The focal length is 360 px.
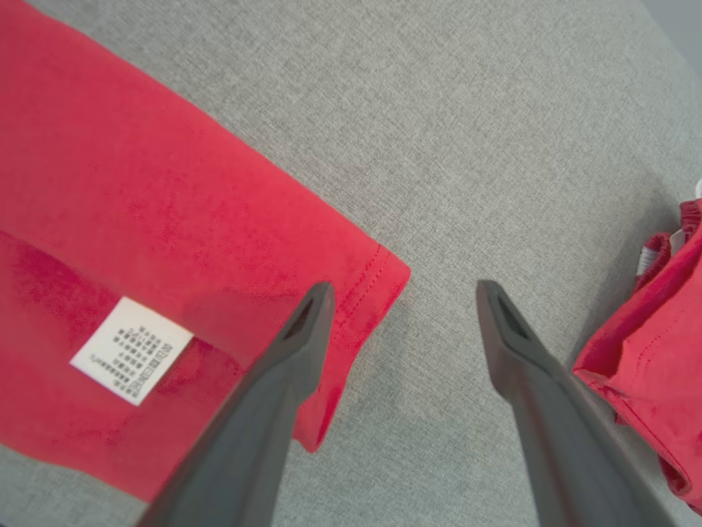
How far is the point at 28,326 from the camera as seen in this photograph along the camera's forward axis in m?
0.13

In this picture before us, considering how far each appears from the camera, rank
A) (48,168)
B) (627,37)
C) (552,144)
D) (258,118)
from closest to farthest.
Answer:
1. (48,168)
2. (258,118)
3. (552,144)
4. (627,37)

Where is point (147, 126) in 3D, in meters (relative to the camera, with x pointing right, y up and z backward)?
(-0.067, 0.045, -0.124)

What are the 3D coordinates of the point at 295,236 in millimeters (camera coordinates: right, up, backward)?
(-20, 10, -136)

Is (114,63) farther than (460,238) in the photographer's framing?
No

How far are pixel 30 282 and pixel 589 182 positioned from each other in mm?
265

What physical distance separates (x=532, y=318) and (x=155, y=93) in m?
0.20

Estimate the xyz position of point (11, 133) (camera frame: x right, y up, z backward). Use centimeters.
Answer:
(-10.5, 4.0, -11.7)

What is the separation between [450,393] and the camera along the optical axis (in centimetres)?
17.6

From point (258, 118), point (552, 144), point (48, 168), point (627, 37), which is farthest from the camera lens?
point (627, 37)

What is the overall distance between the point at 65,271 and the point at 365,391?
0.12 m

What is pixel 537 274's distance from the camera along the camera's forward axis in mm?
188

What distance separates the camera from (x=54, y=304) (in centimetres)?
13.0

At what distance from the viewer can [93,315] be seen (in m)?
0.13

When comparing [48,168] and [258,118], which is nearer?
[48,168]

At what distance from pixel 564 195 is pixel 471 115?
7.3cm

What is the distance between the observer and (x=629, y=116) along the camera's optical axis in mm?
216

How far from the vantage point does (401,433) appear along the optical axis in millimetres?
172

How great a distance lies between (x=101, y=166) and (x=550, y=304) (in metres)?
0.21

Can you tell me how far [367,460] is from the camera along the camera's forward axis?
0.555ft

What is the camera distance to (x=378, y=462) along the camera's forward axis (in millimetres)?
170

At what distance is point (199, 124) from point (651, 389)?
232mm

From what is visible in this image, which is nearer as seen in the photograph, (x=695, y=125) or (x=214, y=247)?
(x=214, y=247)
